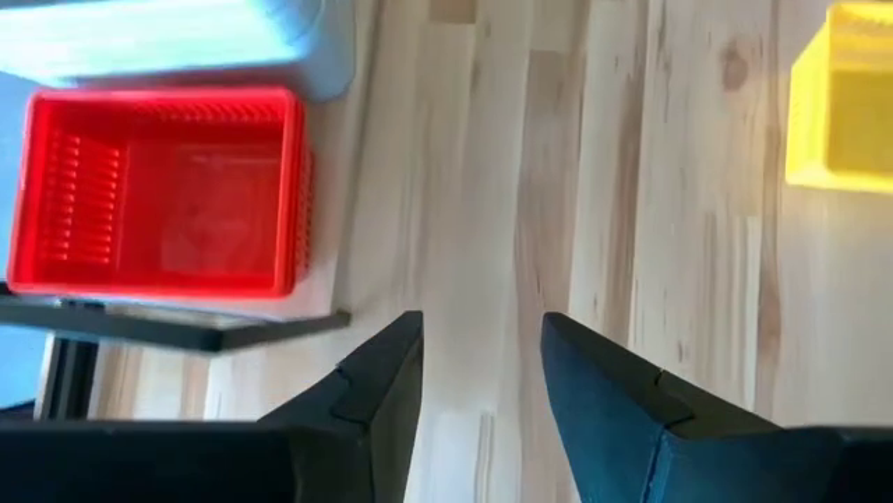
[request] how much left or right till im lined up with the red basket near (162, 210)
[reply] 22.1 centimetres to the left
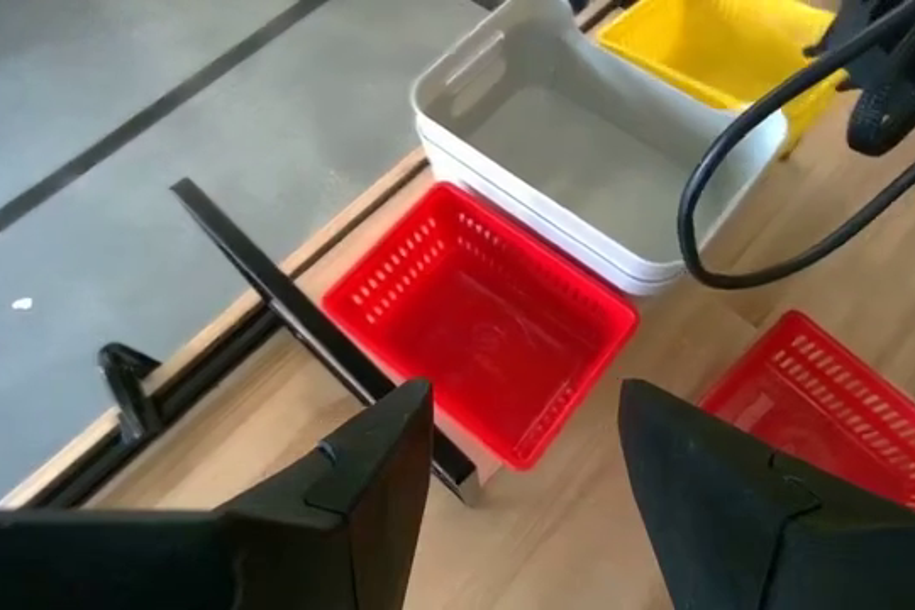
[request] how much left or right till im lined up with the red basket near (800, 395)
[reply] 21.4 centimetres to the right
